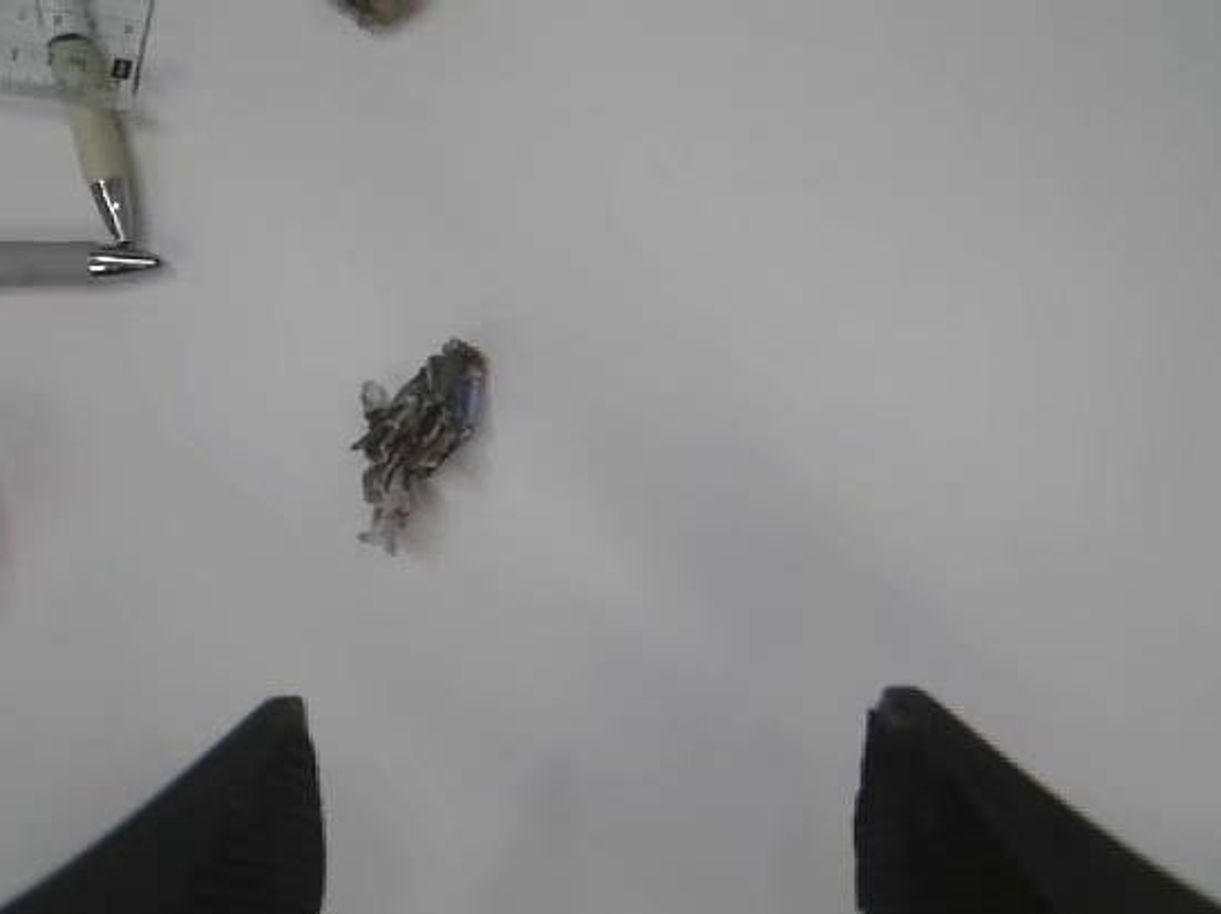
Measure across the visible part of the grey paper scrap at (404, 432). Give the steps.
True span: about 4.7 cm
Edges: (362, 495), (466, 341)
Span in pixels = sqrt((466 - 362)^2 + (495 - 341)^2) = 186 px
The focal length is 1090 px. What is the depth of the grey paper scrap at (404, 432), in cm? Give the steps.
Distance from the camera = focal length * true span / span in pixels = 1090 * 4.7 / 186 = 27.5 cm
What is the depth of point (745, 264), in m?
0.28
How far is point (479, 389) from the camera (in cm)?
28.1
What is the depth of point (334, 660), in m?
0.29
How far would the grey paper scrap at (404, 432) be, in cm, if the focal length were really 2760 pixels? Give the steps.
Distance from the camera = focal length * true span / span in pixels = 2760 * 4.7 / 186 = 69.7 cm
